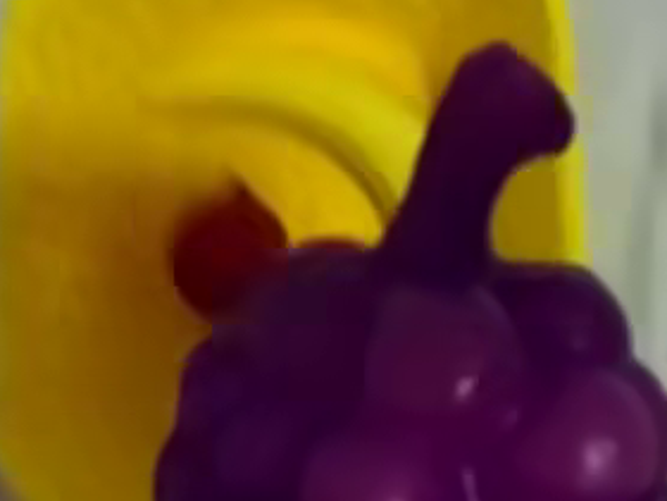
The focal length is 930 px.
[request] The banana at (346,118) is how far from the camera, in centimeters? Digits only.
[reply] 38.4
[request] What distance is the basket at (79,244) from the camera at, in centimeters? Digits only.
[reply] 34.1
[request] How far does the small red fruit at (227,244) lie from the point of view of this shot, in centimeters? Digits only.
[reply] 36.2
[request] Give the depth of point (175,270) relative to the camera. Answer in centimeters. Digits only.
[reply] 36.6
[request] How far away does point (265,51) sit from the point where this was shot, in centimeters? Digits only.
[reply] 39.1
[request] What distance is point (313,106) from the camera at, in centimeters? Digits only.
[reply] 38.6
